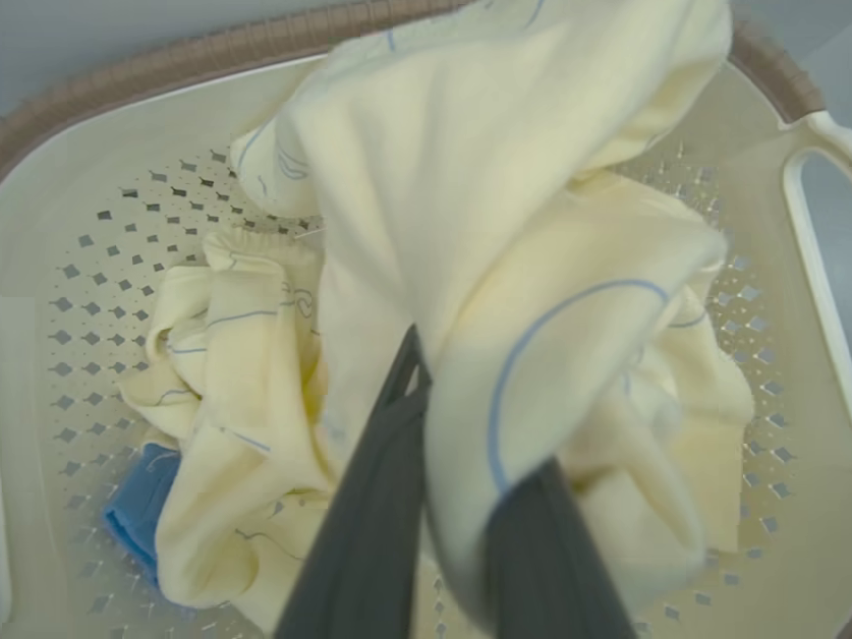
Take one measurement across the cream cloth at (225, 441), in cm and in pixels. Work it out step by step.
True size ≈ 16.0 cm
Opposite edges: (217, 233), (232, 603)
Size in the image = √((232 − 217)² + (603 − 233)²) = 370 px
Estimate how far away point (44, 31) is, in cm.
13.0
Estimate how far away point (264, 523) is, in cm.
21.1
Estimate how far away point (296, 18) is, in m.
0.147
